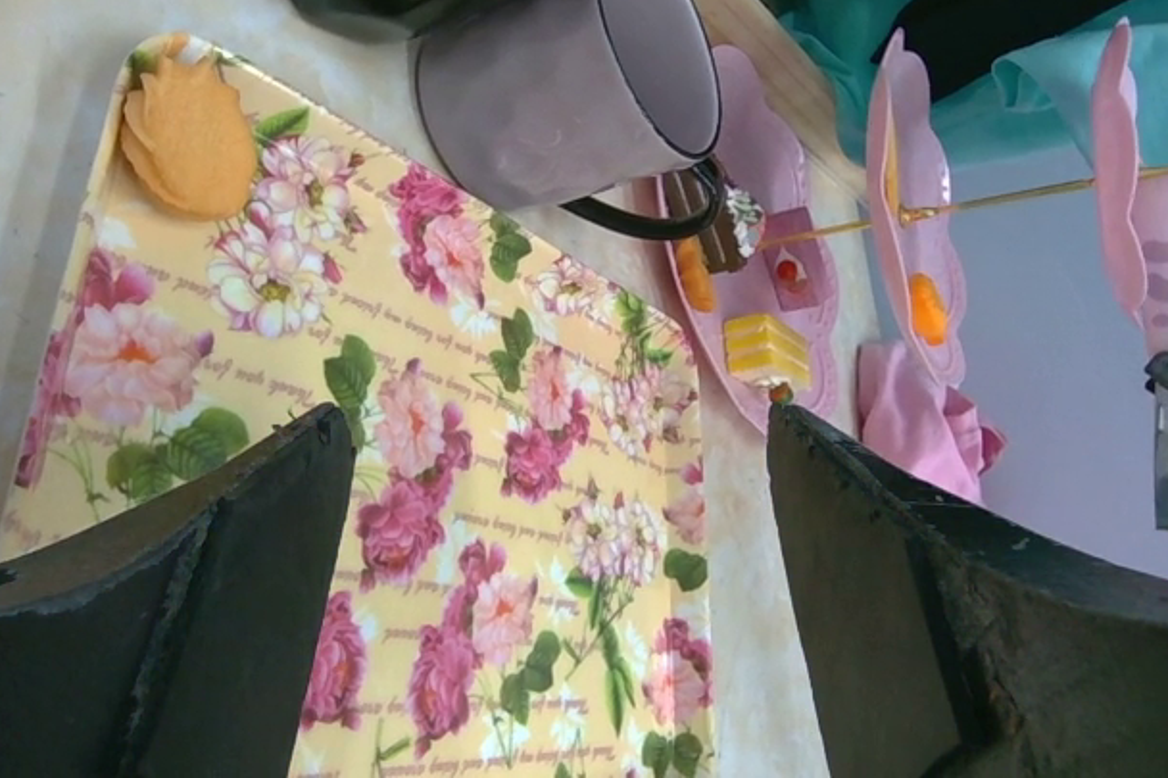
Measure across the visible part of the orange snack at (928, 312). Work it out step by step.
Physical size ≈ 3.9 cm
Opposite edges: (926, 274), (931, 345)
Size in pixels = √((931 − 926)² + (345 − 274)²) = 71 px
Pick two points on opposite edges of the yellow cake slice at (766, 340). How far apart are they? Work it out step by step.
Physical size ≈ 4.4 cm
Opposite edges: (764, 313), (770, 388)
Size in pixels = √((770 − 764)² + (388 − 313)²) = 75 px
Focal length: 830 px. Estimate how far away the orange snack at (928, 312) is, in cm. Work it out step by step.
Depth = focal length × physical size ÷ size in pixels = 830 × 3.9 ÷ 71 = 45.6 cm
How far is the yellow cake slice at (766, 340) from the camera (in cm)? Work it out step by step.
Depth = focal length × physical size ÷ size in pixels = 830 × 4.4 ÷ 75 = 48.7 cm
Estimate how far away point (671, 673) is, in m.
0.366
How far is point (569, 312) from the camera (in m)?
0.361
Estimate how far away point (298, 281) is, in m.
0.246
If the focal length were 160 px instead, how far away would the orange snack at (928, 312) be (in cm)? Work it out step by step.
Depth = focal length × physical size ÷ size in pixels = 160 × 3.9 ÷ 71 = 8.8 cm
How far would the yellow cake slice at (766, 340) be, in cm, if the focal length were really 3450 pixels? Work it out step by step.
Depth = focal length × physical size ÷ size in pixels = 3450 × 4.4 ÷ 75 = 202.4 cm
